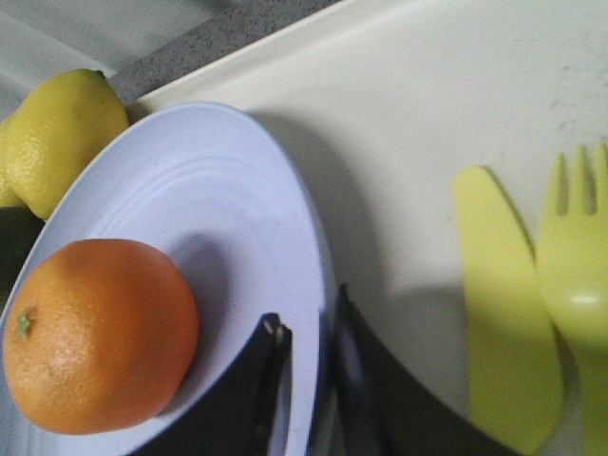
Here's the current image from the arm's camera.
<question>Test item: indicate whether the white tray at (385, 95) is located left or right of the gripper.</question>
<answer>right</answer>
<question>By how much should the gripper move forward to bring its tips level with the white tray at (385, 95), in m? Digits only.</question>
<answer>0.085</answer>
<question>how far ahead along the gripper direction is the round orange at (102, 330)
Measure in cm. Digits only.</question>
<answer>2.9</answer>
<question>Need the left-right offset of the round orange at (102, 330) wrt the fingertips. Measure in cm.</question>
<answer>6.6 left</answer>
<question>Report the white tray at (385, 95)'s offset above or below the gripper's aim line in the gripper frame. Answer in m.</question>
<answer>0.052 up</answer>
